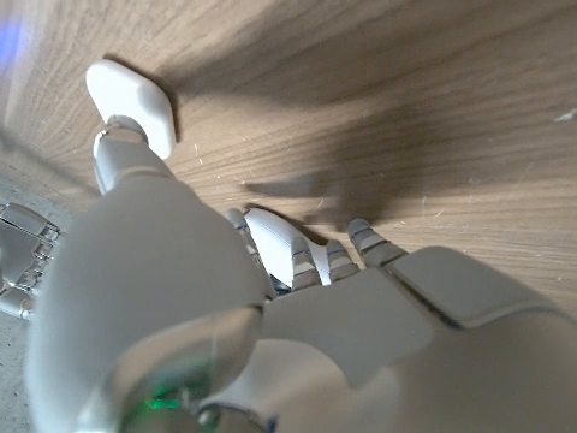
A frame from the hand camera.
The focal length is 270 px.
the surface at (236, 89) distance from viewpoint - 12.7 centimeters.
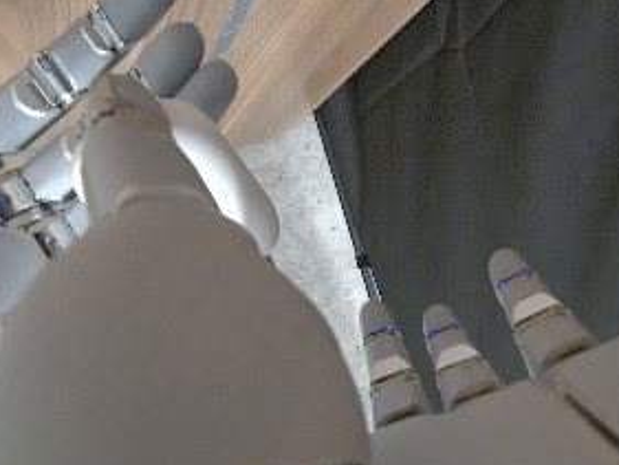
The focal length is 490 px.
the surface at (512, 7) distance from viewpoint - 51.0 centimeters.
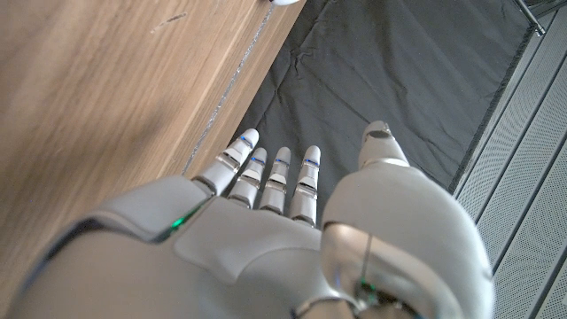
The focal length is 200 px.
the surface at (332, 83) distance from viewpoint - 64.6 centimeters.
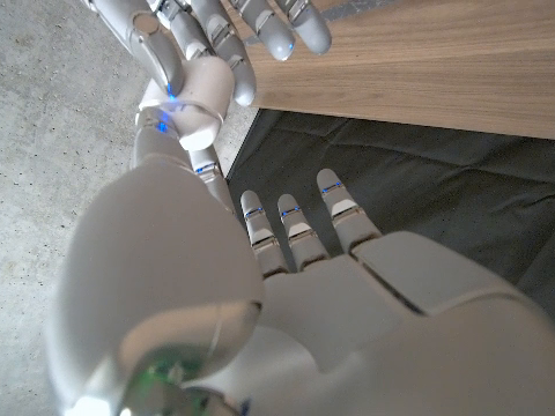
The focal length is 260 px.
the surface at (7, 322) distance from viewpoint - 61.2 centimeters.
